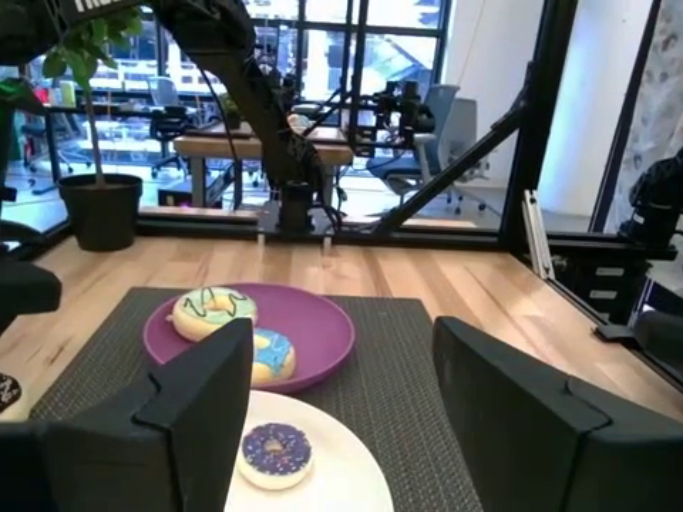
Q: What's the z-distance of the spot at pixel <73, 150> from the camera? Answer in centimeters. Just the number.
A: 396.5
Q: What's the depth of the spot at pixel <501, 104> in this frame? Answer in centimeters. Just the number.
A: 398.2
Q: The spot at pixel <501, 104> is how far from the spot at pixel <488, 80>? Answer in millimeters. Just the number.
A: 228
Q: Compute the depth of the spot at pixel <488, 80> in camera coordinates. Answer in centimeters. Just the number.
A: 394.1
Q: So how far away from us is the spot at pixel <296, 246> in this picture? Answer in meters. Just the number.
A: 0.745
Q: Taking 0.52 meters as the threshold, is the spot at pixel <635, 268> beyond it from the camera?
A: yes
